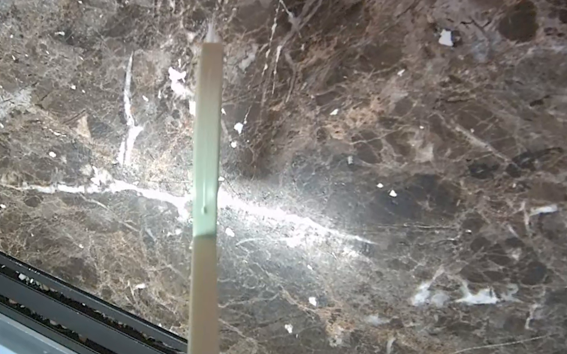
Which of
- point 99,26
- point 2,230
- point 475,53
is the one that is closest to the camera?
point 475,53

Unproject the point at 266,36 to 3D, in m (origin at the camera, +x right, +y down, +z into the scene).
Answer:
(-0.012, -0.075, 0.233)

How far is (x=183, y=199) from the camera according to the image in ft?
0.874

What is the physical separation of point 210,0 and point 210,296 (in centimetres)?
18.5

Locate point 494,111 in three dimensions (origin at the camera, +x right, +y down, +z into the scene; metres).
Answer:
(0.101, -0.030, 0.229)

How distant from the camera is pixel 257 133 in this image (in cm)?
24.8

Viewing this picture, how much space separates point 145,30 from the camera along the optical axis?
9.48 inches

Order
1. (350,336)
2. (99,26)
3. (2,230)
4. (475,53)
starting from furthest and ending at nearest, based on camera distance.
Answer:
(2,230), (350,336), (99,26), (475,53)

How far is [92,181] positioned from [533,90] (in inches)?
10.39

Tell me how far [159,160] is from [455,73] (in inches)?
6.89

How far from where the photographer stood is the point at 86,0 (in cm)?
24.1

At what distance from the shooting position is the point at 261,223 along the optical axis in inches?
10.34

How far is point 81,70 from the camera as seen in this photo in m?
0.254

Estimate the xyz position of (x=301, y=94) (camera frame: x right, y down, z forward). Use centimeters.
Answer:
(0.8, -4.4, 23.9)

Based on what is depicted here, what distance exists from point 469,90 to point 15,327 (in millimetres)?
377

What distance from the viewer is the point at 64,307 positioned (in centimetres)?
30.7

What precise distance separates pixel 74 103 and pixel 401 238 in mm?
226

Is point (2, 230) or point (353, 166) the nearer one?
point (353, 166)

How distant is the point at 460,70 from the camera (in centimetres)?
22.6

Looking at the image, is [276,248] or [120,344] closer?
[276,248]

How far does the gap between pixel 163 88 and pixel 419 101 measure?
0.483 feet

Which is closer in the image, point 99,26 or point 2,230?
point 99,26

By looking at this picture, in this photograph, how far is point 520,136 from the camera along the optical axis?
230mm
